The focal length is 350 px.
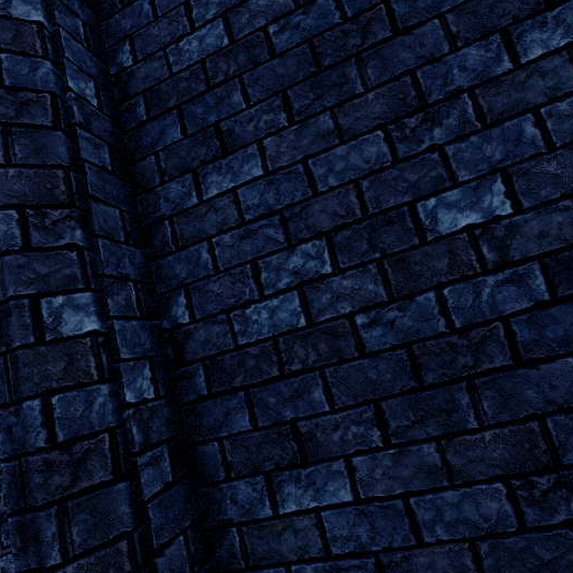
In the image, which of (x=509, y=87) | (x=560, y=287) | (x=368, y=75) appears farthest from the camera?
(x=368, y=75)

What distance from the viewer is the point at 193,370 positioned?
173 centimetres

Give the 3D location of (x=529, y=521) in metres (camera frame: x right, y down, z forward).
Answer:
(0.88, 0.85, 1.19)

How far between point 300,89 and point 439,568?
2115 mm

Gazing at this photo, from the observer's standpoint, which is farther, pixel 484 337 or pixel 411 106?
pixel 411 106

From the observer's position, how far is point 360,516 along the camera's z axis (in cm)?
139

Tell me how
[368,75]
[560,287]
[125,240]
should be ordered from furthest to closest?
1. [125,240]
2. [368,75]
3. [560,287]

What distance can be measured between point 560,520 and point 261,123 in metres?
2.04

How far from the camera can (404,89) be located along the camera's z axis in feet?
5.01

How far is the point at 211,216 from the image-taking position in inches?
70.7

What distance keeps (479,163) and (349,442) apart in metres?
1.26

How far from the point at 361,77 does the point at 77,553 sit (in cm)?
217

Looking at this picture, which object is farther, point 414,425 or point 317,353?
point 317,353

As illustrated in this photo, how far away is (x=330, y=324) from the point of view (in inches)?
60.0

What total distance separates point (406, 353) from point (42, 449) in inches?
54.3

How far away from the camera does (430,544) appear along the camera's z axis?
4.23ft

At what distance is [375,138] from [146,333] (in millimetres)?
1371

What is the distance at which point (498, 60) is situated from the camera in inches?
55.4

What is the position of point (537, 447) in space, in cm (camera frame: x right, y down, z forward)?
(92, 59, 120)

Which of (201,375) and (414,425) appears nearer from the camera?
(414,425)

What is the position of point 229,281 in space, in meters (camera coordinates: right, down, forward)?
(-0.26, -0.02, 1.72)

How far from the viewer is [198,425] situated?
1686 millimetres

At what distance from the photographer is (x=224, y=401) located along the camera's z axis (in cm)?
166
